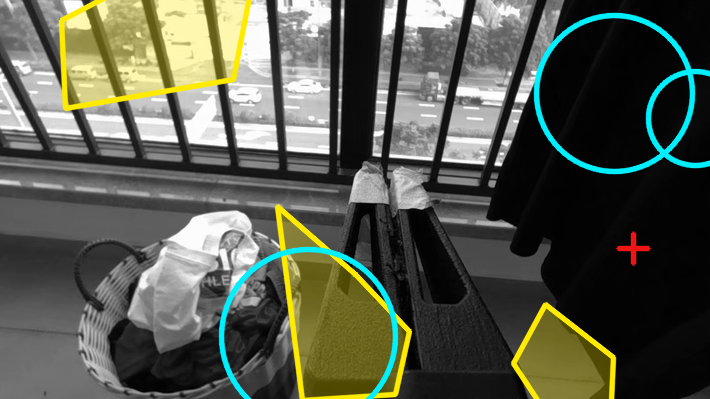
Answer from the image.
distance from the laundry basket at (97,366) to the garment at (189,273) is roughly 23.9cm
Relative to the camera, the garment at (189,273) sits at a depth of 60.6cm.
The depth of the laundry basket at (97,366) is 65.3cm.
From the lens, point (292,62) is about 90.4cm away.
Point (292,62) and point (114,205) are 61.8cm apart.
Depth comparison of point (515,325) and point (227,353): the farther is point (515,325).
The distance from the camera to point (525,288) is 113.0cm.
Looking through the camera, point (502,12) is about 77.6cm away.
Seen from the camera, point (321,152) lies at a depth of 107.1cm.
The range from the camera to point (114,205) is 106.1cm.
